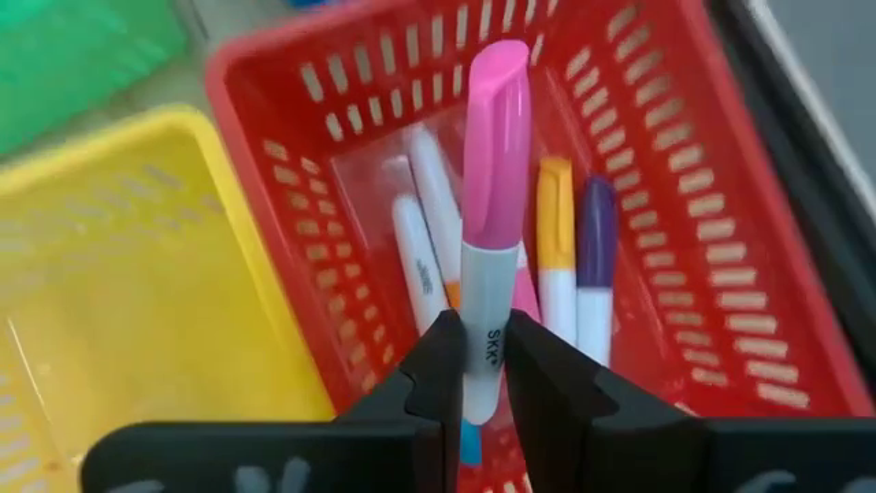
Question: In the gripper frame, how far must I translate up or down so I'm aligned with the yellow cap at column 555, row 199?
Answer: Up: 20 mm.

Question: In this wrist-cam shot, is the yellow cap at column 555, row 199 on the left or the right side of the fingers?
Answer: Right.

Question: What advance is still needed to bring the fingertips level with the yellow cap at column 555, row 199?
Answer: 46 mm.

